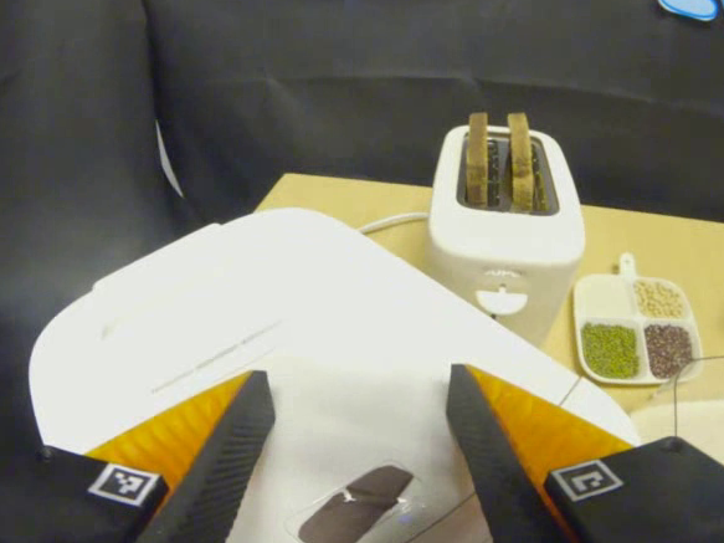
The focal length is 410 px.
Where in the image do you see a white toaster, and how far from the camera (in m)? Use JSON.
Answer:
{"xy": [502, 232], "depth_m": 0.308}

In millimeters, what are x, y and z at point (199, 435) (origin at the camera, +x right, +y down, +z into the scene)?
(-49, 60, 107)

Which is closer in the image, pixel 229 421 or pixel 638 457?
pixel 638 457

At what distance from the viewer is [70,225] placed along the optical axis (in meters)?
0.599

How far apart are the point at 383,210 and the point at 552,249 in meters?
0.378

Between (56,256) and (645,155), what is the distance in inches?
43.17

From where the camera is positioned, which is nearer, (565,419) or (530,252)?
(565,419)

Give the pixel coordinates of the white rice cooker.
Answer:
(253,307)

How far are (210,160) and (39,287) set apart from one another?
481 mm

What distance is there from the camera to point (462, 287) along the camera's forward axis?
1.146 feet

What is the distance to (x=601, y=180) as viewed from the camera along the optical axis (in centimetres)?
59.8

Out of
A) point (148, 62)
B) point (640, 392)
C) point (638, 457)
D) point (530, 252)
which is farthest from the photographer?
point (148, 62)

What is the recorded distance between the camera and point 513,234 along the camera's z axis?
11.99 inches

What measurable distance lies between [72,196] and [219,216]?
37.7cm

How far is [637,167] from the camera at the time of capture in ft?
1.818

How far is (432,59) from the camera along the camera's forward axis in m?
0.522

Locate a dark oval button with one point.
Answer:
(353,506)

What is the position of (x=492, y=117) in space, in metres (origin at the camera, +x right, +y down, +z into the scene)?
(0.216, -0.277, 0.573)

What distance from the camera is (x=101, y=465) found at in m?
0.075

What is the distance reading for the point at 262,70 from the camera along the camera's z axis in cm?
59.8
